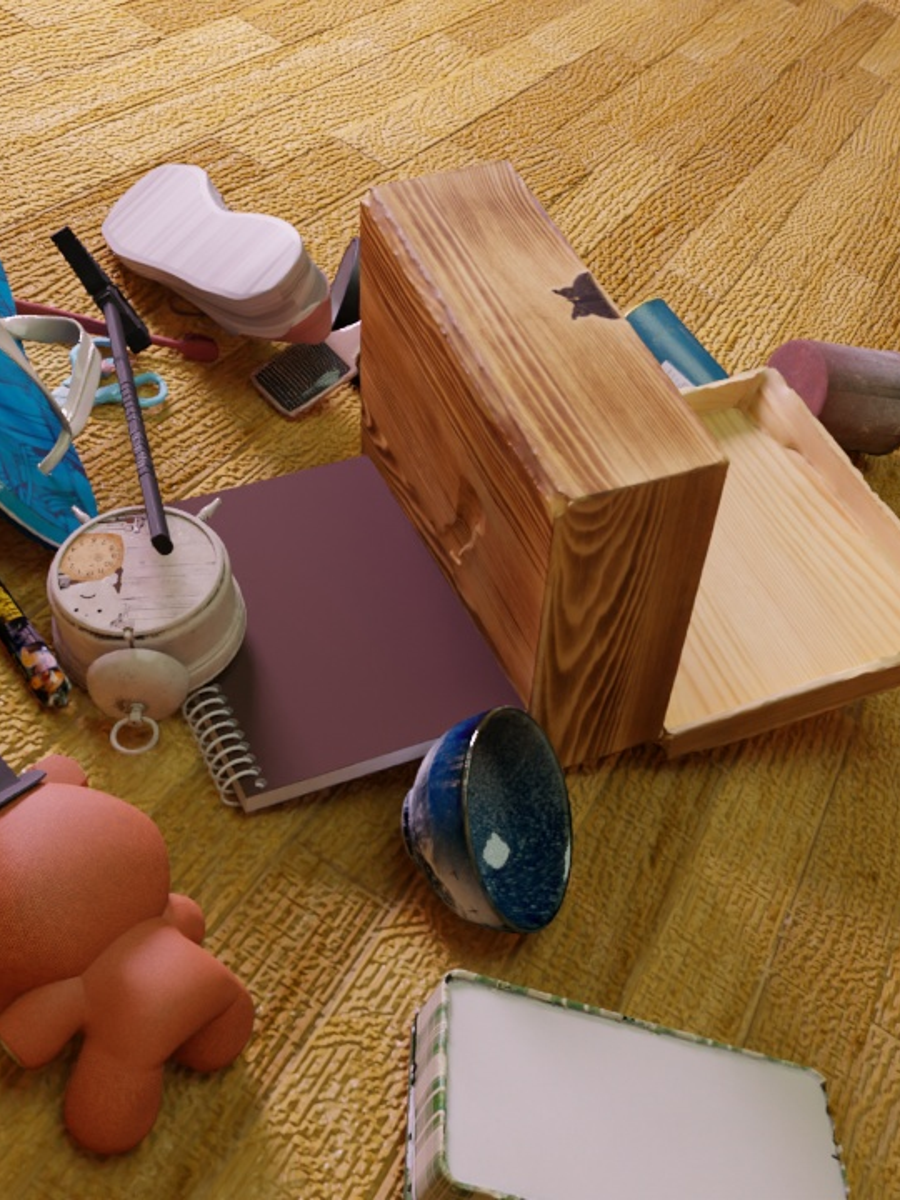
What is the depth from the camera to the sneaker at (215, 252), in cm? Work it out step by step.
Opposite edges: (120, 197), (329, 330)
Physical size parallel to the image plane ~ 17.8 cm
Apparent size = sqrt((329 - 120)**2 + (330 - 197)**2) = 248 px
Focal length ~ 1530 px
Distance from the camera = focal length * physical size / apparent size = 1530 * 17.8 / 248 = 109.8 cm
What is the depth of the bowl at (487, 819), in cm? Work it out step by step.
Opposite edges: (506, 706), (506, 931)
Physical size parallel to the image plane ~ 11.5 cm
Apparent size = 931 - 706 = 225 px
Distance from the camera = focal length * physical size / apparent size = 1530 * 11.5 / 225 = 78.2 cm
